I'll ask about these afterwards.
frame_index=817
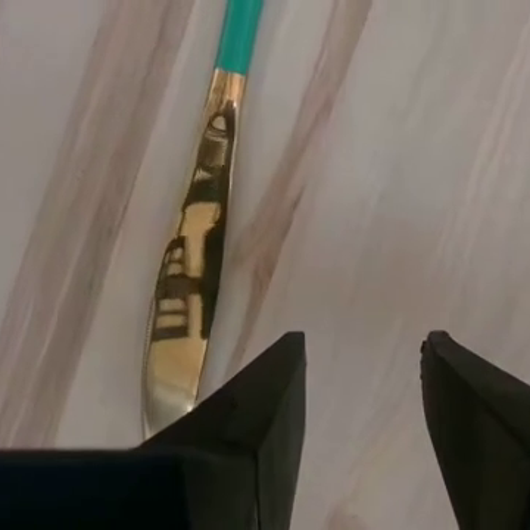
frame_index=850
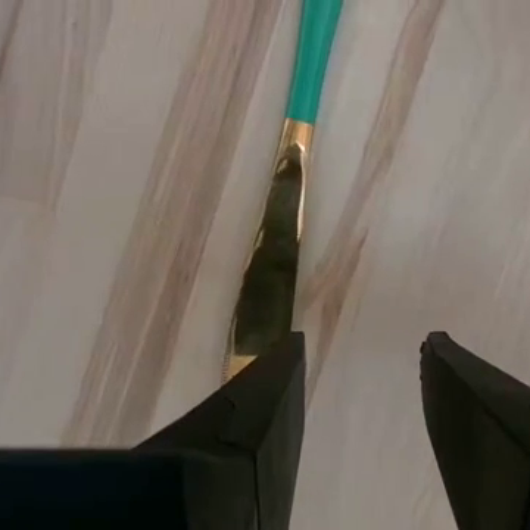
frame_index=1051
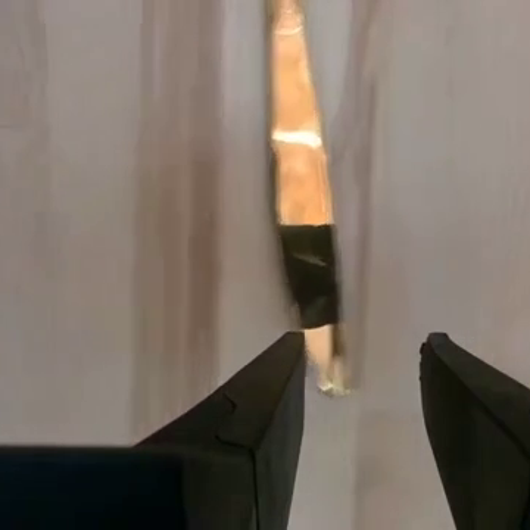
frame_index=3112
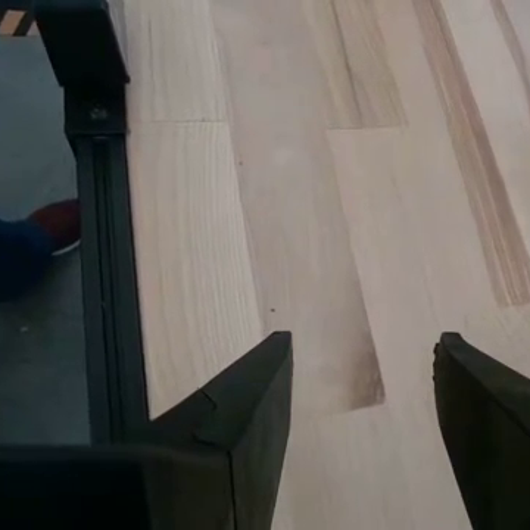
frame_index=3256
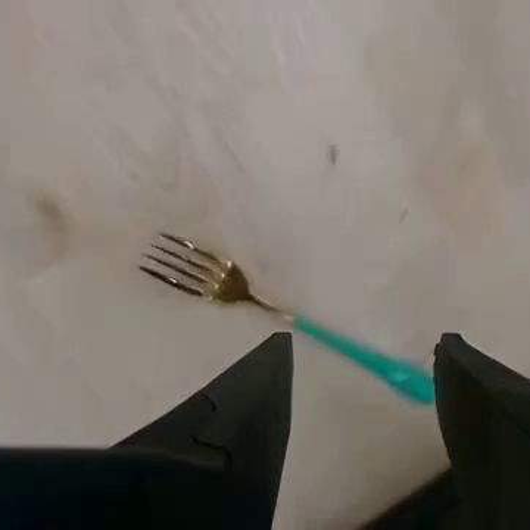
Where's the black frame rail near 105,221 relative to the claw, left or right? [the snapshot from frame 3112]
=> left
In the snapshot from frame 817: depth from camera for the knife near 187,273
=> 5.7 in
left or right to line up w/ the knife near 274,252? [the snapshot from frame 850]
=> left
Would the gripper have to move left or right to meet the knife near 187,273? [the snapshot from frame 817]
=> left
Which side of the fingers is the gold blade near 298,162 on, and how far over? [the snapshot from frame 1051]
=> left by 0.7 in
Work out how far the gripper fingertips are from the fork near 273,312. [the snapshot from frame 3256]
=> 5.3 in
